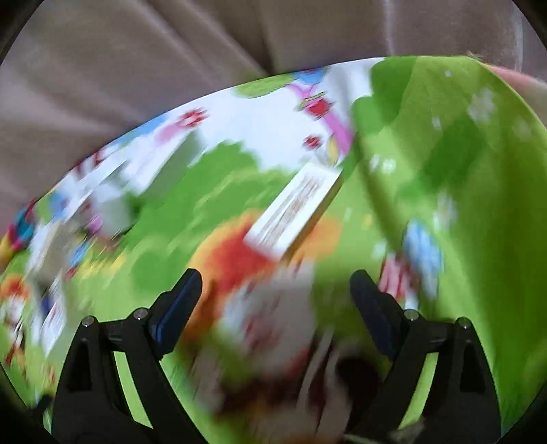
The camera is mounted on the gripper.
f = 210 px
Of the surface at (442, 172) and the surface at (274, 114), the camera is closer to the surface at (442, 172).
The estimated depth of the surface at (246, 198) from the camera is 16.6 cm.
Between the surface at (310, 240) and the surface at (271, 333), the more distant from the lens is the surface at (310, 240).
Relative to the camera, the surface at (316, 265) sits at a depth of 12.3 cm.
